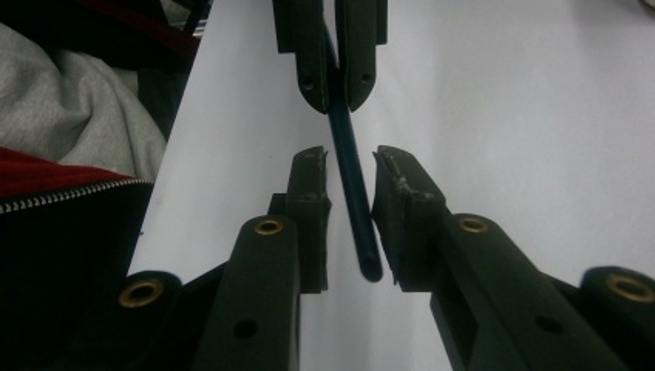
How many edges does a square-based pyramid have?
Eight edges

What's the distance to the point at column 309, row 232 from the camera position?
7.9 centimeters

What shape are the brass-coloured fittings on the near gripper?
They are round rings.

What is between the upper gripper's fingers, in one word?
Stick

Which is nearer to us in this shot, the pen at column 351, row 192 or the point at column 113, row 156?
the pen at column 351, row 192

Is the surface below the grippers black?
No, it's white.

